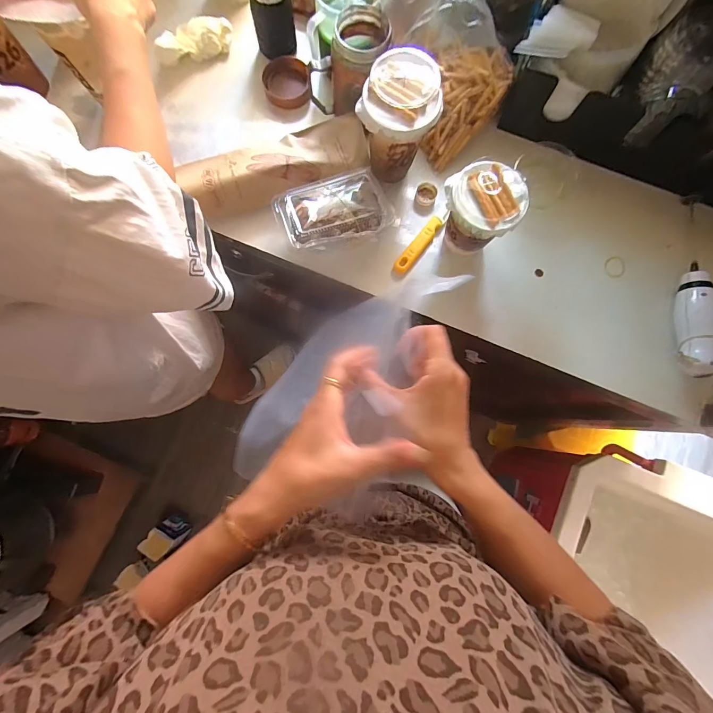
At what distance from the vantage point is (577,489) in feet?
2.013

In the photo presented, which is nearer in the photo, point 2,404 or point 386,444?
point 386,444

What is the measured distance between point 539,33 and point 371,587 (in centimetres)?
63.7

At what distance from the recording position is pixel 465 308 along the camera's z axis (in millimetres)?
520

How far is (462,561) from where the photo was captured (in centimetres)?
25.7

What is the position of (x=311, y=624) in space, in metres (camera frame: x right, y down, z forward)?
(-0.026, 0.155, 0.213)

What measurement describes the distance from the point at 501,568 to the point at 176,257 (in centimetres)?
36.2

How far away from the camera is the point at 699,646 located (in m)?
0.683

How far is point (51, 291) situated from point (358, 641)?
0.282m

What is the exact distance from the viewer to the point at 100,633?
0.255 meters

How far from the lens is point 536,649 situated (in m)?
0.202

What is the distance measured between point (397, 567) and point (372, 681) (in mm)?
77

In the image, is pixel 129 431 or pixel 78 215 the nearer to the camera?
pixel 78 215

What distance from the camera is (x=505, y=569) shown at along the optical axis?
30.0 centimetres

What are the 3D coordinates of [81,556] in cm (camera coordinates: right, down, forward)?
(-79.7, 57.7, 106.3)

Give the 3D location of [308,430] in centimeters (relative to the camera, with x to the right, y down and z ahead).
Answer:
(-3.7, 5.7, 28.0)

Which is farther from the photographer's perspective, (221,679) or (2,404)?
(2,404)

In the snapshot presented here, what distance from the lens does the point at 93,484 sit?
1106 mm

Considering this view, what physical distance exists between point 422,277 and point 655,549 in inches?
31.36

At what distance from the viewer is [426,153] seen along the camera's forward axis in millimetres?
548

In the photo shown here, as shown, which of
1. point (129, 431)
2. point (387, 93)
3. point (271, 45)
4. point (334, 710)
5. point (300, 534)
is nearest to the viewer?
point (334, 710)

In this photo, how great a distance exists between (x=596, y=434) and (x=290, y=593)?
0.992 meters

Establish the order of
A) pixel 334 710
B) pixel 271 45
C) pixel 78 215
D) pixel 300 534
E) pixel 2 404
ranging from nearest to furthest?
1. pixel 334 710
2. pixel 78 215
3. pixel 300 534
4. pixel 2 404
5. pixel 271 45
